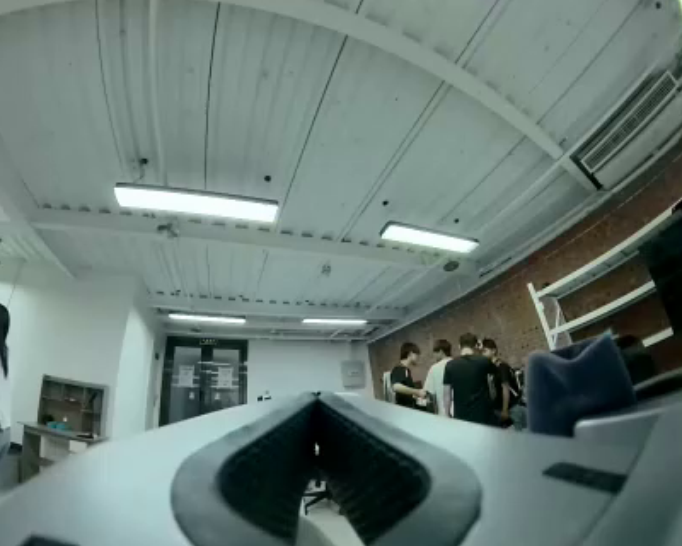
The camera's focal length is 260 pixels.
the point at (525, 121) camera depth ... 1.53 m.
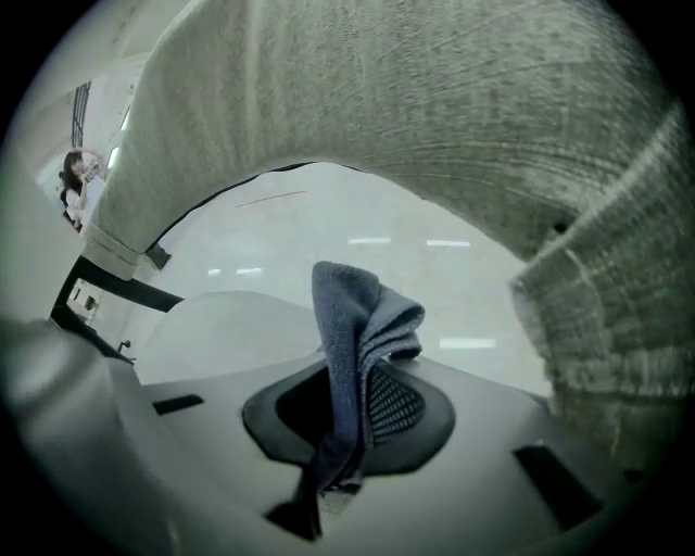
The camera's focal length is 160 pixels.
the point at (216, 204) camera depth ... 1.67 m.
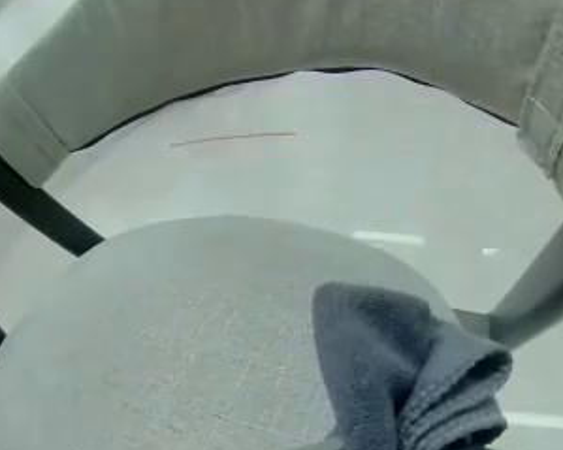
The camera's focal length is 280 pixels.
the point at (236, 106) camera depth ... 2.28 m.
